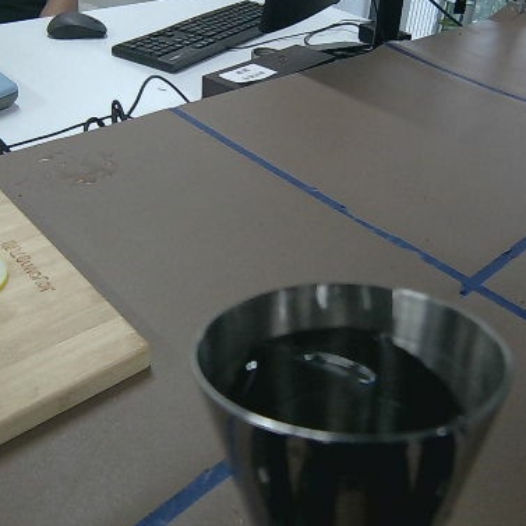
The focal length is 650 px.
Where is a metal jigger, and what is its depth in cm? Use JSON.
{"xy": [349, 477], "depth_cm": 8.6}
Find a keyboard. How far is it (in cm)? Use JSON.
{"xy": [198, 31], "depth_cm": 125.0}
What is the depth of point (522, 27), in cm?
116.0
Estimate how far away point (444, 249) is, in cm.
54.4
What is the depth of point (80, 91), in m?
1.01
